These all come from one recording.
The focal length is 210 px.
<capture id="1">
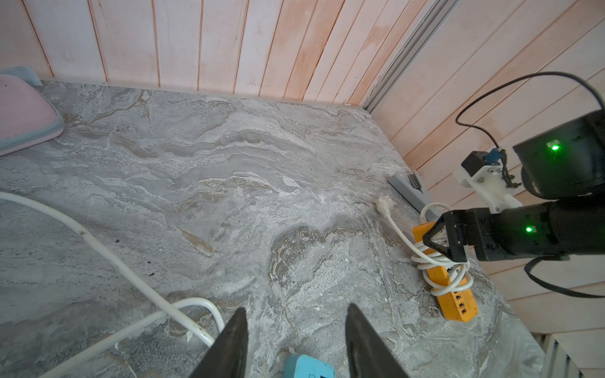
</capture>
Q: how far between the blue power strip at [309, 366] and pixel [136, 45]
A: 19.0 inches
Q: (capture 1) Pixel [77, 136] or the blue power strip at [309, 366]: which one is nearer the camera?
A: The blue power strip at [309, 366]
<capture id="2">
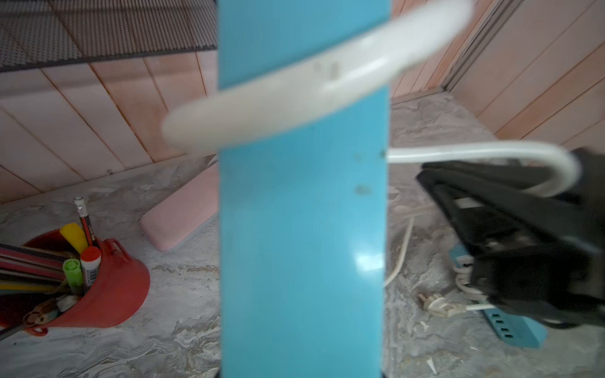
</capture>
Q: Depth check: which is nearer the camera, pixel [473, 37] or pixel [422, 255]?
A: Pixel [422, 255]
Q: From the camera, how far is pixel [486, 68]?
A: 23.7 inches
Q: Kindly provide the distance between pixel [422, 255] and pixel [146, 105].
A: 20.9 inches
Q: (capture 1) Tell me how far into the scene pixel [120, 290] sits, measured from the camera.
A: 8.5 inches
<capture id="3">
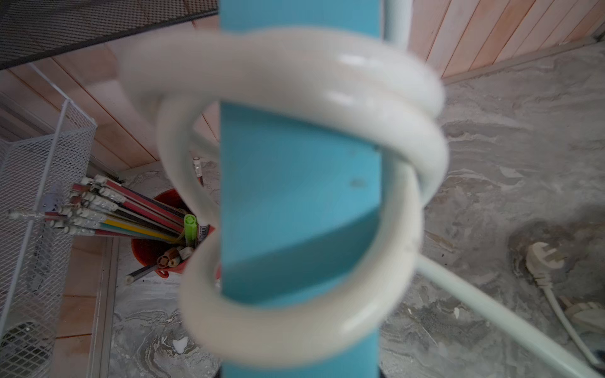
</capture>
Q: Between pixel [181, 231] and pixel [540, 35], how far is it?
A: 31.4 inches
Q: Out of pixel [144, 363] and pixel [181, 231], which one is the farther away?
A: Pixel [144, 363]
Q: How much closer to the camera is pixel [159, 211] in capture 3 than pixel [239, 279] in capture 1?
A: 1.6 inches
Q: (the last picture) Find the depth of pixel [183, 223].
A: 9.6 inches
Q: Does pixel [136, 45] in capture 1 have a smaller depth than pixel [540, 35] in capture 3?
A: Yes
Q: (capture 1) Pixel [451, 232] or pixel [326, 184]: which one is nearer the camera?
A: Pixel [451, 232]
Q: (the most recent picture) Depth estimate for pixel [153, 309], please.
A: 12.3 inches
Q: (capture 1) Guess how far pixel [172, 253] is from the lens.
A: 9.9 inches
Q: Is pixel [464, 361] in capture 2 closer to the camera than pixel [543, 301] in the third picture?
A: No
